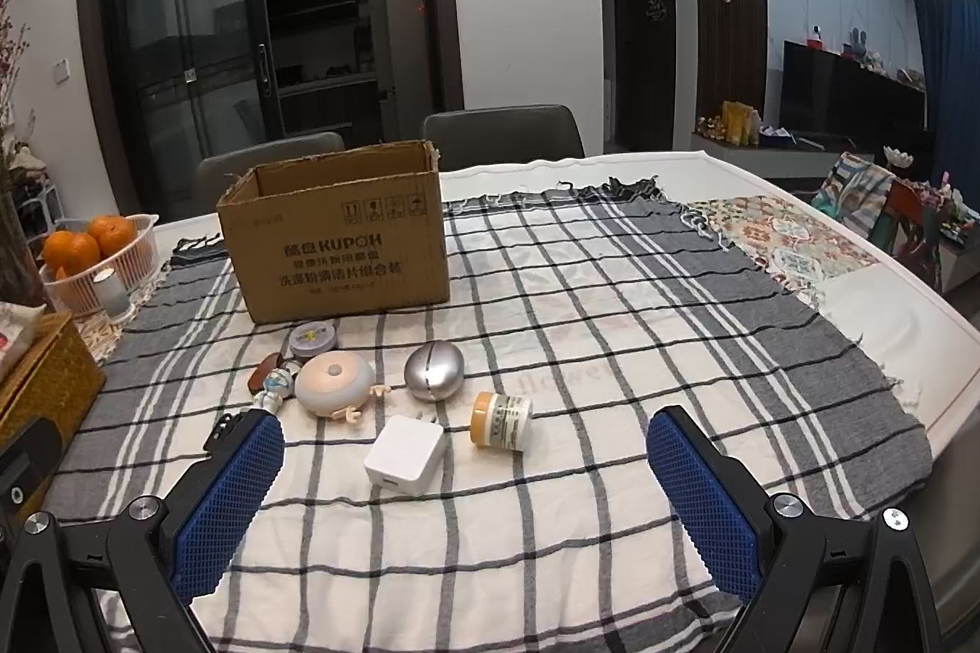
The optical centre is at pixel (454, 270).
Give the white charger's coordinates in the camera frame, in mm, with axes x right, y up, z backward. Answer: (-41, -118, -300)
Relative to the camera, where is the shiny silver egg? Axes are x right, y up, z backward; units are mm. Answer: (-26, -66, -369)
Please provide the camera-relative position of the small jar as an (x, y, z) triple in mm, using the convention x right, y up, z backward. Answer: (27, -95, -302)
